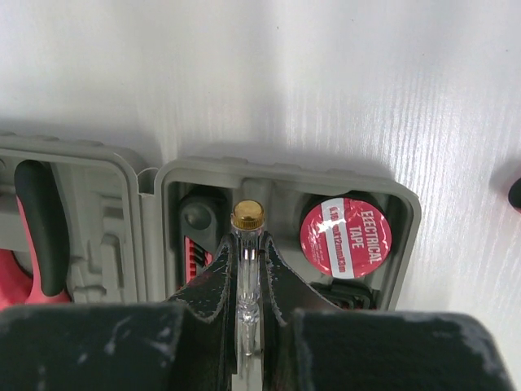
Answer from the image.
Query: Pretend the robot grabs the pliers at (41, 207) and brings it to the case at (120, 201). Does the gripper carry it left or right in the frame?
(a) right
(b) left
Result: a
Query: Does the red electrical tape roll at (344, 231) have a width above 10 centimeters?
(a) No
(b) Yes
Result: a
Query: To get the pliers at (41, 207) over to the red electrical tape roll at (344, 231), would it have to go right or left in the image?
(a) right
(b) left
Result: a
